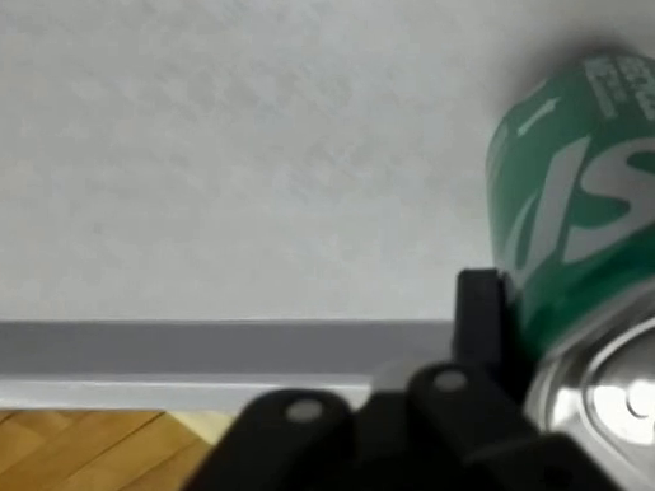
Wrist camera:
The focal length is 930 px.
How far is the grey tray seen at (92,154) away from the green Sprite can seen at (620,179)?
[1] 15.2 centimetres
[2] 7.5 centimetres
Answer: [1] 15.2 centimetres
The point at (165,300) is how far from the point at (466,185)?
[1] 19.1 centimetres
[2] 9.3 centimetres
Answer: [2] 9.3 centimetres
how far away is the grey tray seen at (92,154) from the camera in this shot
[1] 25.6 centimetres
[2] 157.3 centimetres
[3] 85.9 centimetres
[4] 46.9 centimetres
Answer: [1] 25.6 centimetres
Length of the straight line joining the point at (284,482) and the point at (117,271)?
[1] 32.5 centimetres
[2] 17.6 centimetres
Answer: [2] 17.6 centimetres
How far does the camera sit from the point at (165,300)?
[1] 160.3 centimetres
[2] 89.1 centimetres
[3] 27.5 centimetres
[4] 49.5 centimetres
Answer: [3] 27.5 centimetres
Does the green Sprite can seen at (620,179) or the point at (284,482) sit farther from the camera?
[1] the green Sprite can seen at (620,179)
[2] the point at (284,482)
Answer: [1] the green Sprite can seen at (620,179)
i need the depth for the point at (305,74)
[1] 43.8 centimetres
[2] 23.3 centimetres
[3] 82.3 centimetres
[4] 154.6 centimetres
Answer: [2] 23.3 centimetres
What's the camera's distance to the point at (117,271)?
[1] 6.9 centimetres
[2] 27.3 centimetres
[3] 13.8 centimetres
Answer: [2] 27.3 centimetres
